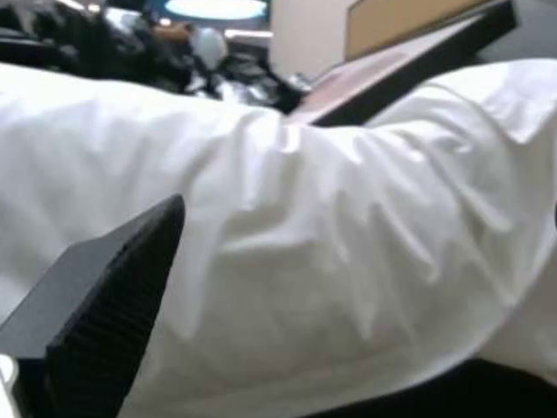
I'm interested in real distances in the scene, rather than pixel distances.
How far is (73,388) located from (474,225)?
0.463m

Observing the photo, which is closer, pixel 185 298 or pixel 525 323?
pixel 185 298

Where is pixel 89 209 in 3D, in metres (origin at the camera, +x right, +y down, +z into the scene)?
(-0.162, 0.000, 0.393)

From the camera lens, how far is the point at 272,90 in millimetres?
1090

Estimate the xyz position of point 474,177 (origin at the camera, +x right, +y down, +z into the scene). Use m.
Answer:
(0.226, -0.027, 0.467)

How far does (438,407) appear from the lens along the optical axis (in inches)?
21.52

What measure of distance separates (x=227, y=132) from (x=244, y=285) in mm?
118

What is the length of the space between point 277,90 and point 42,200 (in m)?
0.807

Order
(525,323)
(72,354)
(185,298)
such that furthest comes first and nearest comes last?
(525,323)
(185,298)
(72,354)

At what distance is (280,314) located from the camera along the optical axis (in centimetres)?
42.8

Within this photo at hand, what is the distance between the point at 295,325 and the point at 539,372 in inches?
16.59

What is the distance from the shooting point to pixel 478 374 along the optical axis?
57.3 centimetres

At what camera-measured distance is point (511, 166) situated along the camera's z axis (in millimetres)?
460

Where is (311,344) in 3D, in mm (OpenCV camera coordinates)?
(35, 104, 441)

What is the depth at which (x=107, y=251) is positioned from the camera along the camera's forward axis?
0.097m

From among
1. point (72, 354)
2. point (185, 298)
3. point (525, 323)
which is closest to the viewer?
point (72, 354)

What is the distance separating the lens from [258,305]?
42.1 centimetres

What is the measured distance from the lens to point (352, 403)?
490 mm

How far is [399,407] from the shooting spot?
52.2 cm

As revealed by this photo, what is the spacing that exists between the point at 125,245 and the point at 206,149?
337 mm

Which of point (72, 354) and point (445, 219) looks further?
point (445, 219)

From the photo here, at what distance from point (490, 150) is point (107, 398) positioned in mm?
472
